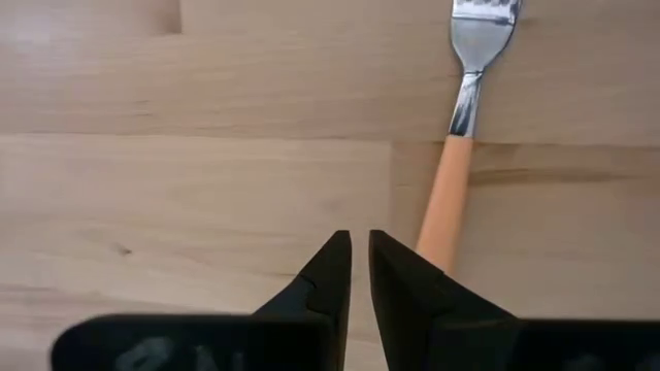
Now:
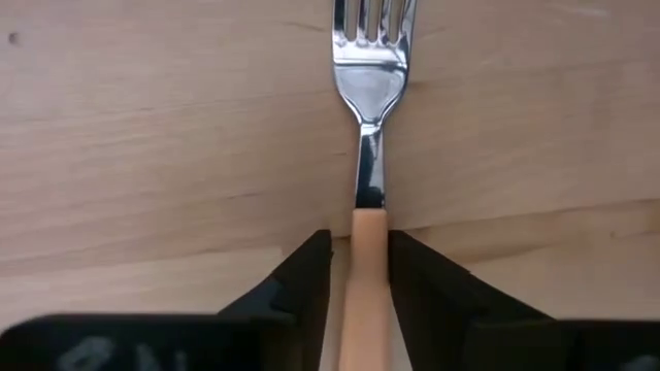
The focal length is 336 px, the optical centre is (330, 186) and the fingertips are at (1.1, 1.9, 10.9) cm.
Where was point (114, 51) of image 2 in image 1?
out of view
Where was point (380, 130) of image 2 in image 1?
[480, 77]
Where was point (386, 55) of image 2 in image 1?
[499, 11]
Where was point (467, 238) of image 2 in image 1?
[550, 160]
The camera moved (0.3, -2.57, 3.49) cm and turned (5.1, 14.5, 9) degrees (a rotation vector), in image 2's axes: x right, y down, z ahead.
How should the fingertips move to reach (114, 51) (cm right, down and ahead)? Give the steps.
Same point in image 1: out of view, so can't triangulate
Depth by eye ~ 9.6 cm
Right of the camera = (x - centre x) * depth / focal length = (114 - 330) * 9.6 / 336 = -6.2 cm
Down from the camera = (y - centre y) * depth / focal length = (51 - 186) * 9.6 / 336 = -3.9 cm
From the fingertips = (right, down, depth) - fingertips = (-6.2, -3.9, 9.6) - (1.1, 1.9, 10.9) = (-7.3, -5.8, -1.3) cm
Would the fingertips close on that exact spot? no
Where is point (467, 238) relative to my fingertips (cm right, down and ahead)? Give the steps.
Same point in image 1: (550, 160)
Lens distortion: small
With the camera's turn undone = (550, 160) rotated by (-5.1, -14.5, -9) degrees = (440, 167)
Parallax in y = 167 - 238 = -71 px
Pixels from centre = 167 - 186 = -19 px
Depth = (focal length * move down - pixels from centre * move ahead) / parallax = (336 * (-2.57) - (-19) * 3.49) / (-71) = (-863.52 - (-66.31)) / (-71) = -797.21 / (-71) = 11.2 cm
Right of the camera = (x - centre x) * depth / focal length = (467 - 330) * 11.2 / 336 = 4.6 cm
Down from the camera = (y - centre y) * depth / focal length = (238 - 186) * 11.2 / 336 = 1.7 cm
From the fingertips = (right, down, depth) - fingertips = (4.6, 1.7, 11.2) - (1.1, 1.9, 10.9) = (3.5, -0.2, 0.3) cm
Would the fingertips close on that exact spot? maybe
